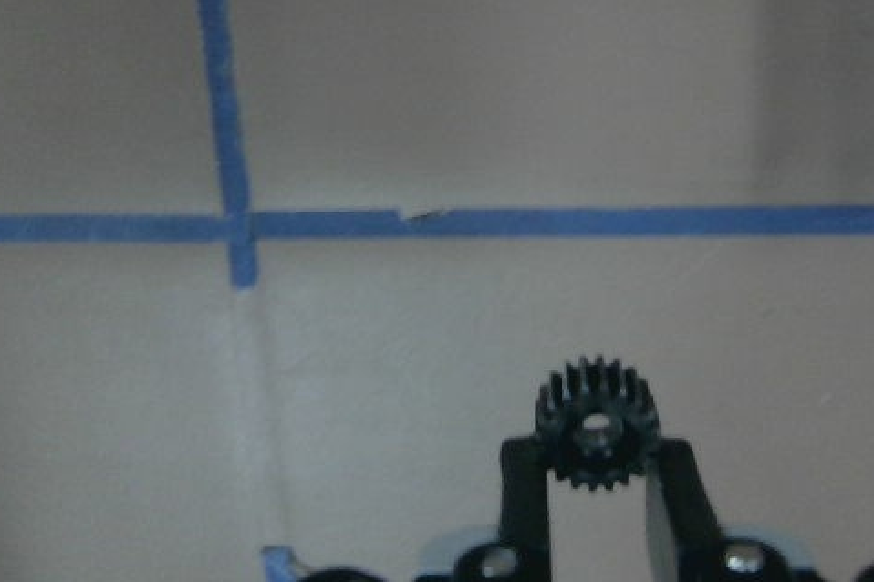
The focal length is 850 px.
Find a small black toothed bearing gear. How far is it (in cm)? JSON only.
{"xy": [595, 407], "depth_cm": 16.4}
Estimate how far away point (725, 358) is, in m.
0.279
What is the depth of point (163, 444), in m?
0.304
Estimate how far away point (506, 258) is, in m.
0.278
